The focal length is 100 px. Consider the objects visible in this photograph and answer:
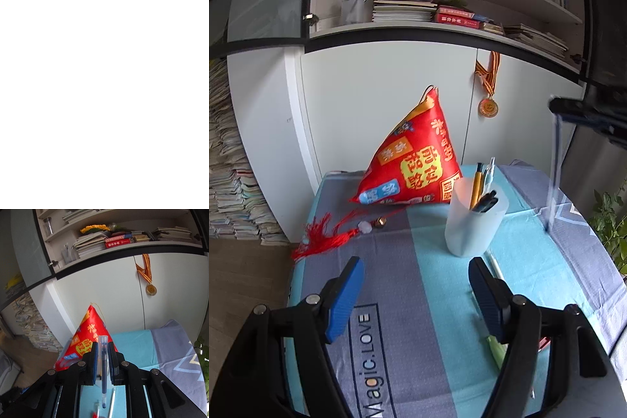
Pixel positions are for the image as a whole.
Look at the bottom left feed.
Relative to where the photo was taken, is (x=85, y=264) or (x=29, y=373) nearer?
(x=85, y=264)

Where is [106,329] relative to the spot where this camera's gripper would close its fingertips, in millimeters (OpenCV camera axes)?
(7, 12, 216)

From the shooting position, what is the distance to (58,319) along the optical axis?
26.91 inches

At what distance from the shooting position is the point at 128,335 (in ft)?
1.36

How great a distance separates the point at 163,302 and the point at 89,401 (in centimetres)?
60.7

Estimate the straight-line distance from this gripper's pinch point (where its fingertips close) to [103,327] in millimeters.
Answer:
200

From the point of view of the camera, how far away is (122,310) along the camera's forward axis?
0.61 m

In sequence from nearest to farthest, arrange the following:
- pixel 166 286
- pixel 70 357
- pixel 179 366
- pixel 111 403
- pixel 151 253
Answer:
pixel 111 403, pixel 179 366, pixel 70 357, pixel 151 253, pixel 166 286

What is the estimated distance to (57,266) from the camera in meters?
0.59

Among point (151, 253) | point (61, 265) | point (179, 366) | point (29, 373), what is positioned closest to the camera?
point (179, 366)

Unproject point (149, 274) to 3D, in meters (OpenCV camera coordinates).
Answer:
(0.235, -0.204, 0.448)

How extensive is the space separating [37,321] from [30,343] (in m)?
1.15

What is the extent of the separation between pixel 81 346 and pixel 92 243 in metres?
0.55

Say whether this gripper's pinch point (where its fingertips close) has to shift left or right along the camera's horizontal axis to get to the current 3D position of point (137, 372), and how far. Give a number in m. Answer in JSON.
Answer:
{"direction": "right", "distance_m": 0.027}

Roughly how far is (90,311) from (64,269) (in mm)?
418

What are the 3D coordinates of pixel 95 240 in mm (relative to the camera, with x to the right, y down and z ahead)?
(-48, -420, 459)

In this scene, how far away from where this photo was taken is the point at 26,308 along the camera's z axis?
86.6 centimetres

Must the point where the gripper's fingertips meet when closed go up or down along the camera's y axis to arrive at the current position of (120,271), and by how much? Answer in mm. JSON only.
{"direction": "up", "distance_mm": 264}

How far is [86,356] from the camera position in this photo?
0.09 meters

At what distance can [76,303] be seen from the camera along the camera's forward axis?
651 millimetres

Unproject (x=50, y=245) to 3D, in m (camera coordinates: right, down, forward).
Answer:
(-0.383, -0.497, 0.514)

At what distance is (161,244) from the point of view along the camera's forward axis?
360mm

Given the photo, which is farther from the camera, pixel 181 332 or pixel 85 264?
pixel 85 264

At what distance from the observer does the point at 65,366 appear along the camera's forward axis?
34.9cm

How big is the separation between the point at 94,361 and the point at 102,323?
9.89 inches

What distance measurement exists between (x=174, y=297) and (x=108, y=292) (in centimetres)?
41.1

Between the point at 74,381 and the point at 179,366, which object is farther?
the point at 179,366
